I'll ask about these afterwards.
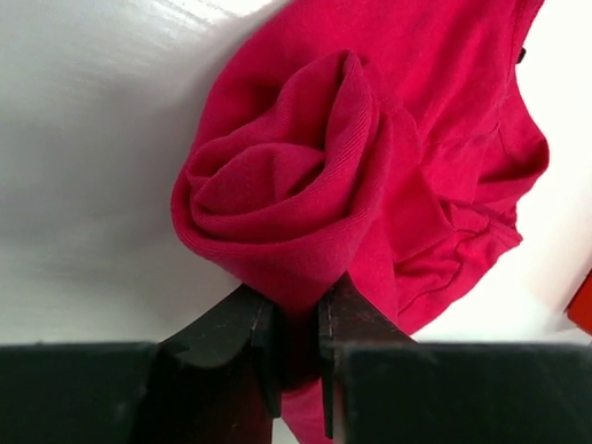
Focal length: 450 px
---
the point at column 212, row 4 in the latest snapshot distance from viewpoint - 13 cm.
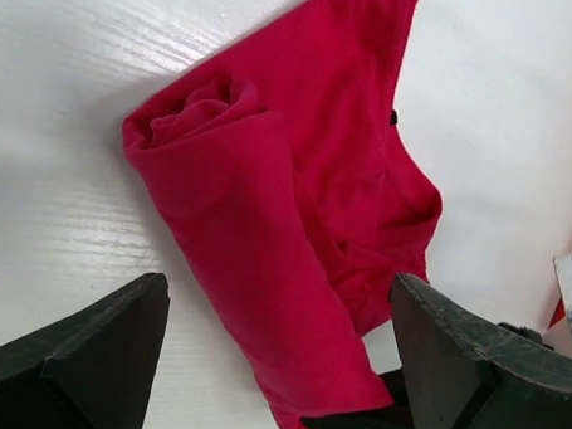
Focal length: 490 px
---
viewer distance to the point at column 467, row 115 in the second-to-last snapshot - 20 cm.
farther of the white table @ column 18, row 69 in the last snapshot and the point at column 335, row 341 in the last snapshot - The point at column 335, row 341 in the last snapshot.
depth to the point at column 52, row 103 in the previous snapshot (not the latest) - 12 cm.
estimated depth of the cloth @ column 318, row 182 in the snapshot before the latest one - 11 cm.
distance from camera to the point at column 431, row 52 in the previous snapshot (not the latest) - 18 cm.
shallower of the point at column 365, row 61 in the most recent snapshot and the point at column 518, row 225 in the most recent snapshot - The point at column 365, row 61 in the most recent snapshot.
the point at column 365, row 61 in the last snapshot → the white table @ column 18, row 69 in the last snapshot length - 17 cm.
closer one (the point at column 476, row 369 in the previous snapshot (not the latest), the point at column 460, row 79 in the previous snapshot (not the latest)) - The point at column 476, row 369 in the previous snapshot (not the latest).
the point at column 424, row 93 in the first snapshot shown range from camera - 18 cm.
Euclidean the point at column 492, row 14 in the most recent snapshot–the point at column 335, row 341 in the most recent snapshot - 25 cm.
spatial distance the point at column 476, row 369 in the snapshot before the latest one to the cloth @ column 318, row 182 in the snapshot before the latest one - 8 cm.
